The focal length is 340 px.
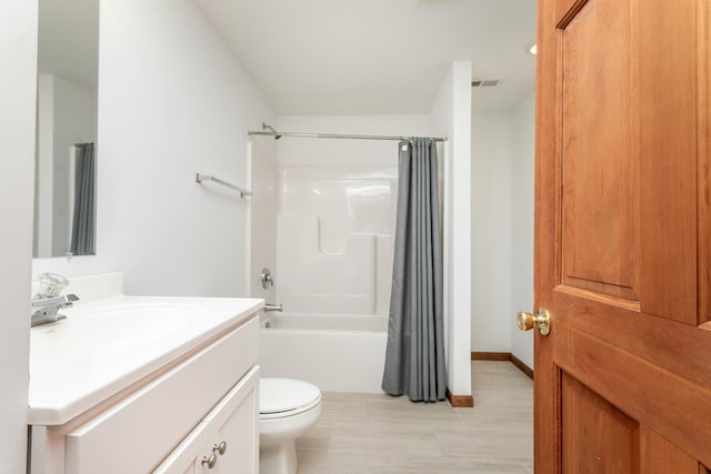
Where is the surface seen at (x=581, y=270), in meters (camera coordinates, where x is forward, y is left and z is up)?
(0.74, -0.48, -0.07)

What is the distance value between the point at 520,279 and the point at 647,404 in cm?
258

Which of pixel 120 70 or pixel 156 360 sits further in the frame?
pixel 120 70

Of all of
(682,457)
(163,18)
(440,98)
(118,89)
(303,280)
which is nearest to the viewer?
(682,457)

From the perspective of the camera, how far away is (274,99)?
9.79 feet

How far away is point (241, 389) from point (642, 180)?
103 centimetres

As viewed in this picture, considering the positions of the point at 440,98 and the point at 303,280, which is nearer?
the point at 440,98

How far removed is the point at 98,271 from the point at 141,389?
80cm

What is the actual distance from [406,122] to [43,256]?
292cm

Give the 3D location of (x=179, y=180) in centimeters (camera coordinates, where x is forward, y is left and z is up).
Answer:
(162, 82, 27)

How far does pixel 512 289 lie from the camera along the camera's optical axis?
312cm

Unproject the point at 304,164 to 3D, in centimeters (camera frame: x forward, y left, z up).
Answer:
(338, 50, 71)

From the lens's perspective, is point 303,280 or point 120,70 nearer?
point 120,70

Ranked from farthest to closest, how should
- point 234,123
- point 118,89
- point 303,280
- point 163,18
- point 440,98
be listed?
point 303,280 > point 440,98 > point 234,123 > point 163,18 > point 118,89

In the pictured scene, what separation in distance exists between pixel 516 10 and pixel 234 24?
154 centimetres

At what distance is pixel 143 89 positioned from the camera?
1367mm

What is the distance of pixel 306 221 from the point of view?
3.32 meters

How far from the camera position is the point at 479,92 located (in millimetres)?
2811

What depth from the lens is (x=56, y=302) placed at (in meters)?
0.85

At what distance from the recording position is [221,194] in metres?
2.07

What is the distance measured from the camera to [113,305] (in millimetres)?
1044

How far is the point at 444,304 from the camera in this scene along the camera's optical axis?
8.08 ft

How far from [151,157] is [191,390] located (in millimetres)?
1076
